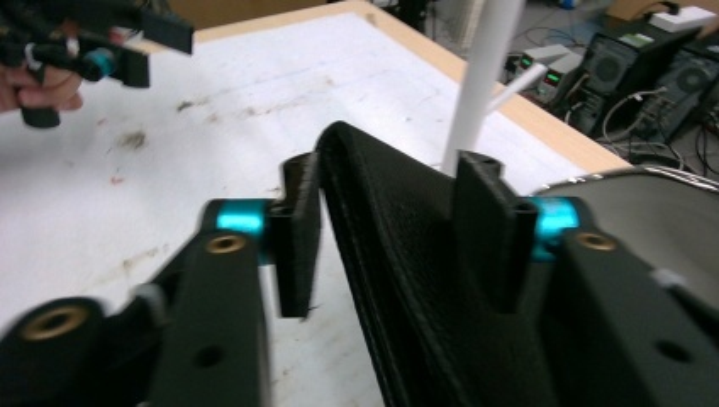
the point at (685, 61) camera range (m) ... 1.2
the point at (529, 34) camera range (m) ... 2.1
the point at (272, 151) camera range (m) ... 0.3
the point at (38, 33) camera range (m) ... 0.2
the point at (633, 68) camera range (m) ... 1.2
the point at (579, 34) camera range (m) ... 2.1
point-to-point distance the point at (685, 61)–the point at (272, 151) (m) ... 1.6
